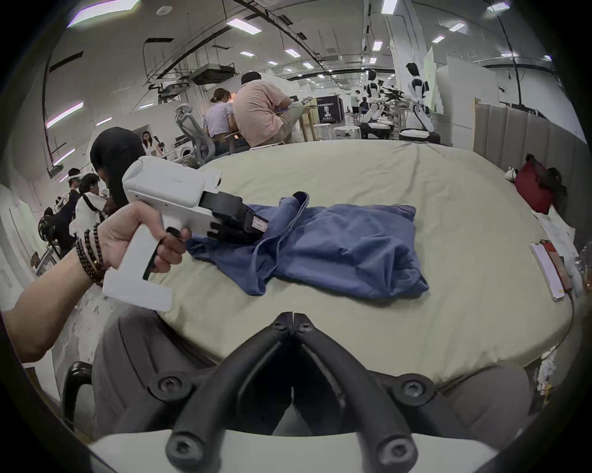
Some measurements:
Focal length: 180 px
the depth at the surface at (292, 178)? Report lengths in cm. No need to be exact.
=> About 51 cm.
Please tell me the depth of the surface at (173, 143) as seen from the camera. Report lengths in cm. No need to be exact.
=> About 455 cm.
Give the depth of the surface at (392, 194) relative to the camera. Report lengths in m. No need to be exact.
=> About 0.35 m.
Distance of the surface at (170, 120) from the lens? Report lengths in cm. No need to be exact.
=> About 432 cm.
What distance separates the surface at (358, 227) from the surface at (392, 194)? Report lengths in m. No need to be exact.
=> About 0.20 m.
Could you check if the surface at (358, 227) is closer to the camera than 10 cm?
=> No.
